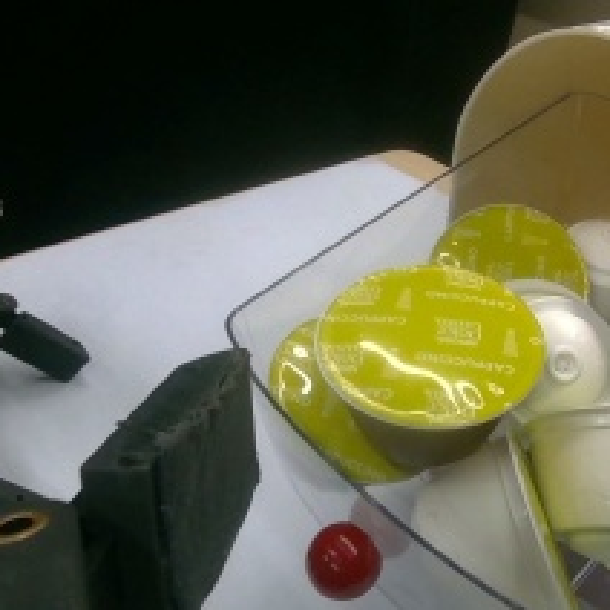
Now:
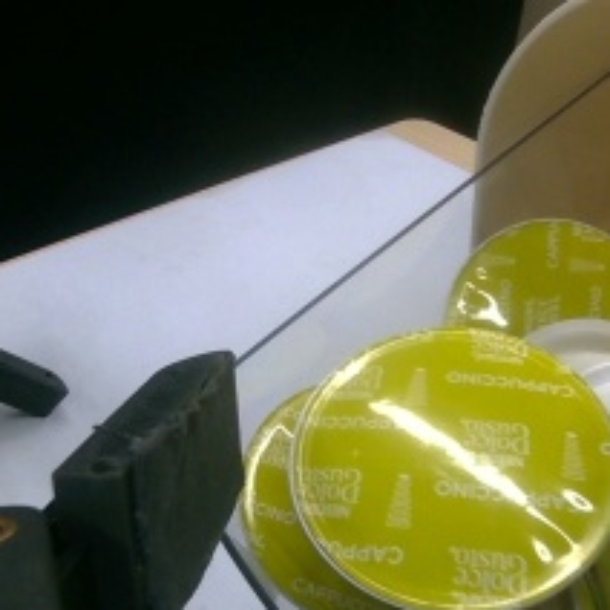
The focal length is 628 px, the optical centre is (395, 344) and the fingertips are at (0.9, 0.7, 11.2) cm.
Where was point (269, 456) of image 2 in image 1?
[291, 350]
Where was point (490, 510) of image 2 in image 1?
[452, 368]
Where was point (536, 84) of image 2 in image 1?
[499, 105]
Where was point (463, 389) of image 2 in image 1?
[437, 301]
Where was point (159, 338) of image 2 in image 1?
[168, 321]
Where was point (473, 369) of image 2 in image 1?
[444, 290]
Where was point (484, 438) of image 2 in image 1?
[450, 330]
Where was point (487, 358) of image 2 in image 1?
[455, 284]
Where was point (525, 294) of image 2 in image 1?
[487, 260]
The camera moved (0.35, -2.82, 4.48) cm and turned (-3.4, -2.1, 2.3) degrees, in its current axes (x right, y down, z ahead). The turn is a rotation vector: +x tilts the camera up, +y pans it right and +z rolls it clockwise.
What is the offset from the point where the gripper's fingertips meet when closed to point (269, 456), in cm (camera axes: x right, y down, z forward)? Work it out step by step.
Same point in image 1: (291, 350)
Lens distortion: small
With the camera's turn undone = (291, 350) rotated by (3.4, 2.1, -2.3) degrees = (314, 316)
Shift in y = 316 - 456 = -140 px
Pixels from centre = 316 - 344 = -28 px
Depth = (focal length * move down - pixels from centre * move ahead) / shift = (628 * (-2.82) - (-28) * 4.48) / (-140) = (-1770.96 - (-125.44)) / (-140) = -1645.52 / (-140) = 11.8 cm
Right of the camera = (x - centre x) * depth / focal length = (269 - 395) * 11.8 / 628 = -2.4 cm
Down from the camera = (y - centre y) * depth / focal length = (456 - 344) * 11.8 / 628 = 2.1 cm
Offset = (right, down, depth) - fingertips = (-2.4, 2.1, 11.8) - (0.9, 0.7, 11.2) = (-3.3, 1.4, 0.6) cm
Is that point where the fingertips would close? maybe
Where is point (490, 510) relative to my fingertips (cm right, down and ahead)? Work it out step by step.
Same point in image 1: (452, 368)
Lens distortion: small
With the camera's turn undone = (452, 368) rotated by (3.4, 2.1, -2.3) degrees = (475, 328)
Shift in y = 328 - 510 = -182 px
Pixels from centre = 328 - 344 = -16 px
Depth = (focal length * move down - pixels from centre * move ahead) / shift = (628 * (-2.82) - (-16) * 4.48) / (-182) = (-1770.96 - (-71.68)) / (-182) = -1699.28 / (-182) = 9.3 cm
Right of the camera = (x - centre x) * depth / focal length = (490 - 395) * 9.3 / 628 = 1.4 cm
Down from the camera = (y - centre y) * depth / focal length = (510 - 344) * 9.3 / 628 = 2.5 cm
Offset = (right, down, depth) - fingertips = (1.4, 2.5, 9.3) - (0.9, 0.7, 11.2) = (0.5, 1.8, -1.9) cm
Is that point where the fingertips would close? maybe
